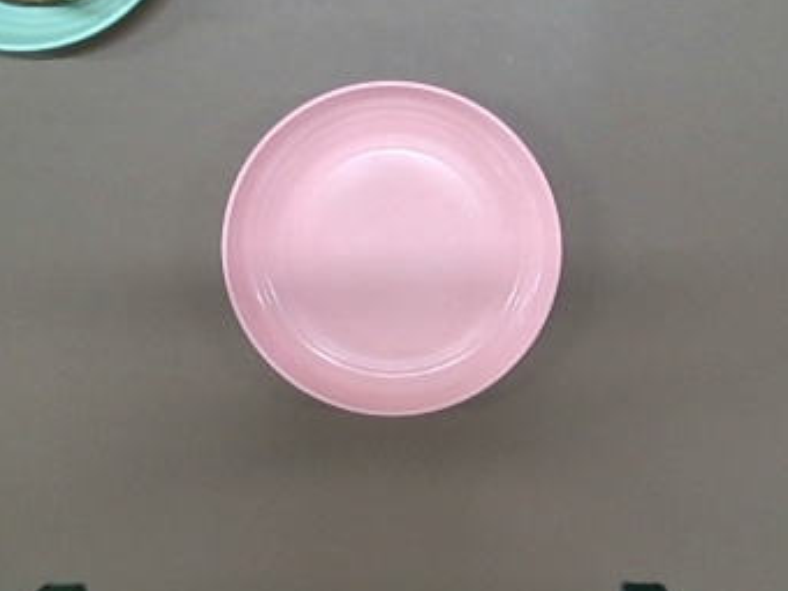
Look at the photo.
Input: Before I do anything, I need to know how wide the pink plate is. Answer in cm.
Output: About 19.8 cm across.
Input: Depth estimate for the pink plate, please. Answer in cm.
Output: Roughly 54.4 cm from the viewpoint.
